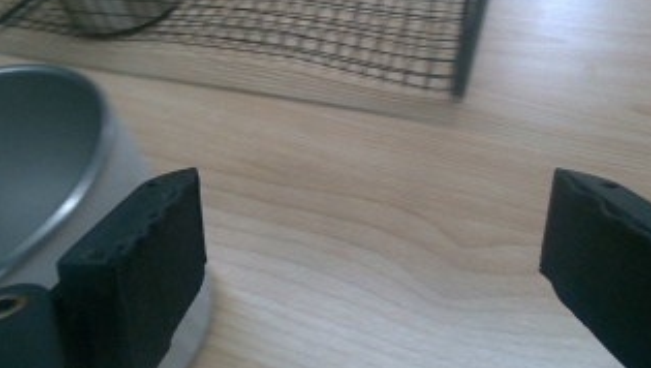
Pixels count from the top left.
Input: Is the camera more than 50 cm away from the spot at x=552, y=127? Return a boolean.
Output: False
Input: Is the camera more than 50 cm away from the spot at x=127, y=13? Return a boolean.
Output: False
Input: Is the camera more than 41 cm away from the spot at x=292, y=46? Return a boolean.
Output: False
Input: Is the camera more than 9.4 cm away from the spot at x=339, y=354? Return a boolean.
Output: True
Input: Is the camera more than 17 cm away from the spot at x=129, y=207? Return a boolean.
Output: False
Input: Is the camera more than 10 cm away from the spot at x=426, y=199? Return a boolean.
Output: True
